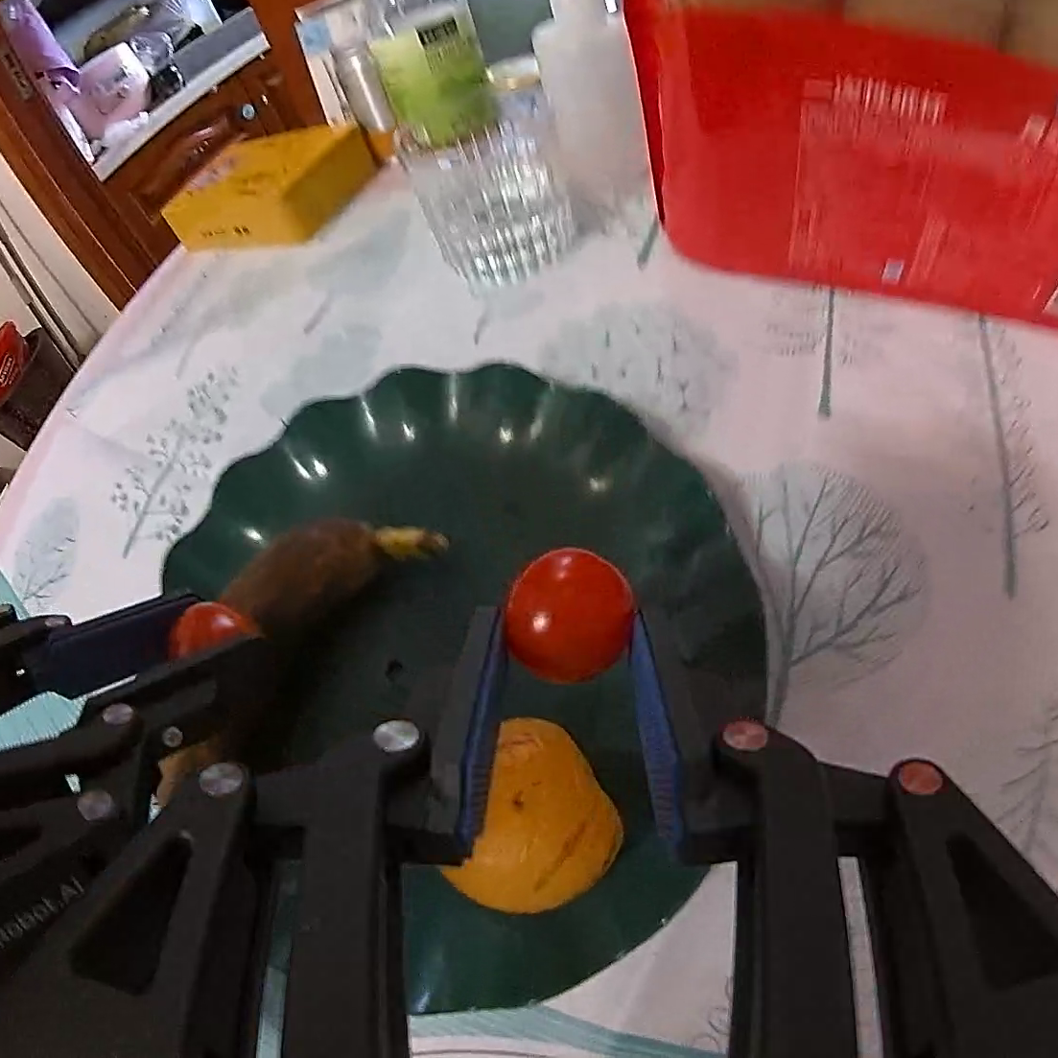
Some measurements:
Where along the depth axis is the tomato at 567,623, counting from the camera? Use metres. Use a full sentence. The camera is separated from the tomato at 567,623 by 0.110 metres.
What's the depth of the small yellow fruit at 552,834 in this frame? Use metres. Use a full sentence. The distance between the lens and the small yellow fruit at 552,834 is 0.121 metres.
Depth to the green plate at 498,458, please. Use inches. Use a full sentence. In camera coordinates, the green plate at 498,458 has a depth of 8.9 inches.
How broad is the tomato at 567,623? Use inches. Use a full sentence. The span of the tomato at 567,623 from edge to edge is 1.0 inches.
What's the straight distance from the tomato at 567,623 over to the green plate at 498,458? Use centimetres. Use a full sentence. The straight-line distance between the tomato at 567,623 and the green plate at 498,458 is 12.5 centimetres.
